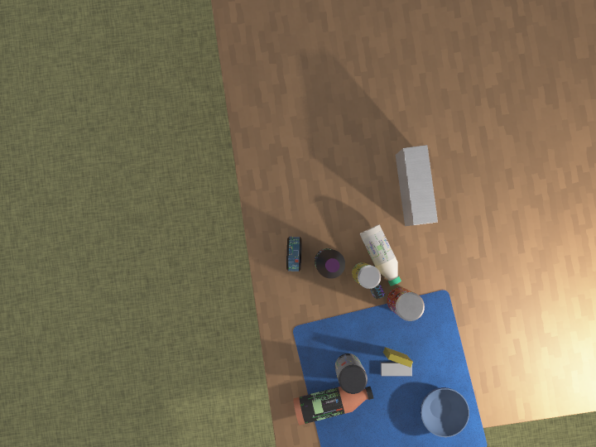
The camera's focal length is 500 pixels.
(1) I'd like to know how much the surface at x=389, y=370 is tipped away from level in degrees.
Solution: 0 degrees
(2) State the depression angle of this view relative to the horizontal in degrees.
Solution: 88 degrees
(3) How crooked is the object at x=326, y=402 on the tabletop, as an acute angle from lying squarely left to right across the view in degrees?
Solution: 14 degrees
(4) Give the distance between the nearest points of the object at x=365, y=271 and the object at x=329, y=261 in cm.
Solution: 3.3 centimeters
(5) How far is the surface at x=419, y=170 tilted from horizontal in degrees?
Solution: 0 degrees
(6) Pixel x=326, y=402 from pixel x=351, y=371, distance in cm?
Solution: 12.2 centimeters
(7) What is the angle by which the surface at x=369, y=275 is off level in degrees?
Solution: 0 degrees
